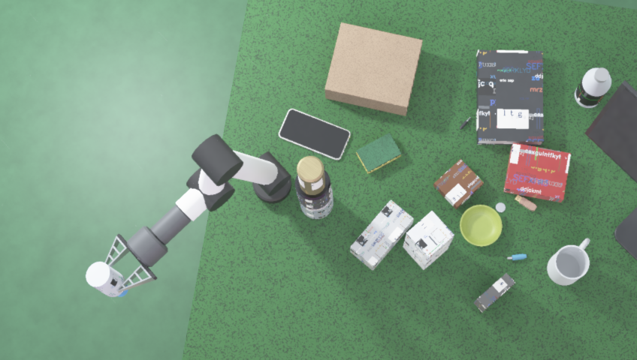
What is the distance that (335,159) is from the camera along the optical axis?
9.030 feet

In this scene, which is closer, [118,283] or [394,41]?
[118,283]

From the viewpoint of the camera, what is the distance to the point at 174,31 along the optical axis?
11.379 feet

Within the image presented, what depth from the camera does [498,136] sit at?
272.5 cm

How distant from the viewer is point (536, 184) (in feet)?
8.851

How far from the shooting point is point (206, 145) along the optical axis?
7.264 feet

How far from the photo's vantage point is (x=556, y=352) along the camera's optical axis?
2.654m

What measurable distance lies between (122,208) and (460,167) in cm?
107.9

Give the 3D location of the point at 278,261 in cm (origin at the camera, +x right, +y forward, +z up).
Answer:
(-8.9, 271.3, -18.1)

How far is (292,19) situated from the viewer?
2.833 metres

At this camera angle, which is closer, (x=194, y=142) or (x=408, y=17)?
(x=408, y=17)

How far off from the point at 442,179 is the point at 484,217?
0.127 meters

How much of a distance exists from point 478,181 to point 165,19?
3.924 feet

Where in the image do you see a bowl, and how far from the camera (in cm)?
[481, 225], 271.4 cm

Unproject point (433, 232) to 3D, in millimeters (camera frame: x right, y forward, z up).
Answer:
(237, 2528, -110)

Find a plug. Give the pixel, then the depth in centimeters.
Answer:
(526,203), 271.6 centimeters

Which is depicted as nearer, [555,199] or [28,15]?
[555,199]

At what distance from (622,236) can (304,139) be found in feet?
2.422

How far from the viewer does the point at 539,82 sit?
2.749 m
